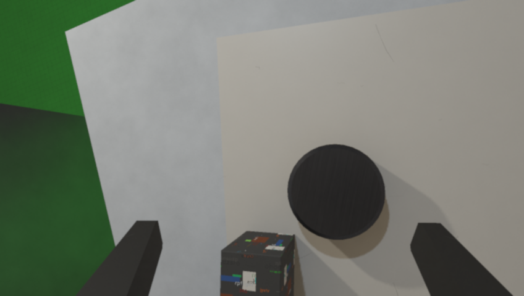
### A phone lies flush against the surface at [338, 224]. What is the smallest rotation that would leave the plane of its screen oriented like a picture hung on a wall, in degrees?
approximately 90 degrees

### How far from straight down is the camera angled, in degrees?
approximately 14 degrees

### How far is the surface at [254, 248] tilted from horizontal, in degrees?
approximately 90 degrees

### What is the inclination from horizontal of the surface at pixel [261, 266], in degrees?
approximately 0 degrees

